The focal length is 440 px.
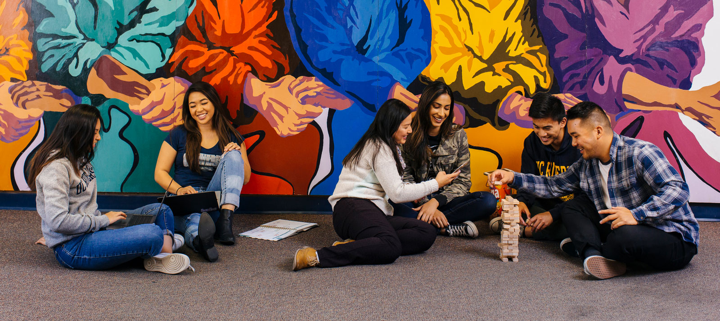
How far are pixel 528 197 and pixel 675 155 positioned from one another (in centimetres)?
132

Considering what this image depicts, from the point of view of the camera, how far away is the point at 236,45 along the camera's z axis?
3.46 m

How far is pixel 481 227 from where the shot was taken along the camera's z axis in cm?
310

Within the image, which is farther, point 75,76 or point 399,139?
point 75,76

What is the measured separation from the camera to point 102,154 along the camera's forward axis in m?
3.54

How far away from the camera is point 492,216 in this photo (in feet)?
10.6

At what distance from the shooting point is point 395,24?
3.38 m

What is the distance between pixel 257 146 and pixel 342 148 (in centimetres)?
68

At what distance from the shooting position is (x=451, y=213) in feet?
9.27

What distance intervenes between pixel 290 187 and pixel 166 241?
1.41 metres

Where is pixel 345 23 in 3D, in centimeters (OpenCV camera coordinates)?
(-11, -106, 339)

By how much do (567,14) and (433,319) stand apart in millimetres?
2714

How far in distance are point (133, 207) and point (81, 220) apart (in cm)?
181

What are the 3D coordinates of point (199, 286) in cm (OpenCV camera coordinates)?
(-69, 54, 189)

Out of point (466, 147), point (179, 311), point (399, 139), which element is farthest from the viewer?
point (466, 147)

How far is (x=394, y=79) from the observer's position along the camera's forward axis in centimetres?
340

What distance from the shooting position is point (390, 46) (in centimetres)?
339

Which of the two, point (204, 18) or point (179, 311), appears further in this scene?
point (204, 18)

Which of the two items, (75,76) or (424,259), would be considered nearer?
(424,259)

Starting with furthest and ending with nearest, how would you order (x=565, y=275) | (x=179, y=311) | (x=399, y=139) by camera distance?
1. (x=399, y=139)
2. (x=565, y=275)
3. (x=179, y=311)

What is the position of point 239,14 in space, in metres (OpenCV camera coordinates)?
(-0.94, -1.14, 3.45)

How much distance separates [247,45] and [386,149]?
1.69 meters

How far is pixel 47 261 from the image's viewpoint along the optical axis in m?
2.21
